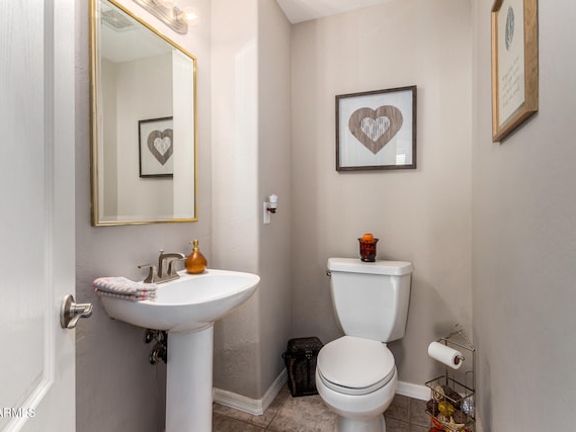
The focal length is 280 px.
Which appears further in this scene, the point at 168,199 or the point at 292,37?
the point at 292,37

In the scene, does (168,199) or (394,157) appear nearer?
(168,199)

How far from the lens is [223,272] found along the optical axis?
1401mm

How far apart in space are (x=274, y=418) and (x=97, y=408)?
908 millimetres

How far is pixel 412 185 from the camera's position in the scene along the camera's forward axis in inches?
70.4

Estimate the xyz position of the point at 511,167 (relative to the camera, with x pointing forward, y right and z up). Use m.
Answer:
(0.95, 0.75, 0.16)

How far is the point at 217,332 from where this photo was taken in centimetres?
169

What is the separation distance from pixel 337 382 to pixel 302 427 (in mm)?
543

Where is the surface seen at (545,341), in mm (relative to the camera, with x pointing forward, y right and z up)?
(695, 633, -309)

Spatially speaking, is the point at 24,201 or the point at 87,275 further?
the point at 87,275

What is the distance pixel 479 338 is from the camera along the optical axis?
4.64ft

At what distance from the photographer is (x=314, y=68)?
2005 millimetres

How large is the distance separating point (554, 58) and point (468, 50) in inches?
50.1

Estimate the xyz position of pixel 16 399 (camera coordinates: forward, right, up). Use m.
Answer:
(0.40, -0.39, -0.26)

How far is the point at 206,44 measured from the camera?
1.65 metres

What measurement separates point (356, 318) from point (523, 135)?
1.18 m

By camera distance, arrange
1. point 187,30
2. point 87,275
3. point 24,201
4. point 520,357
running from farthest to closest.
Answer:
point 187,30 → point 87,275 → point 520,357 → point 24,201

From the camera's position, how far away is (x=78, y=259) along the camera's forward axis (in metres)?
0.99

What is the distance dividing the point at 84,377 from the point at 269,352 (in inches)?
38.5

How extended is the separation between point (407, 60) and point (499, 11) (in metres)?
0.75

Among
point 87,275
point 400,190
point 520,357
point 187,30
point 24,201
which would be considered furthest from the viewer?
point 400,190

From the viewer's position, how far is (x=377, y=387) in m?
1.17

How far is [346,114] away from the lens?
1.93m
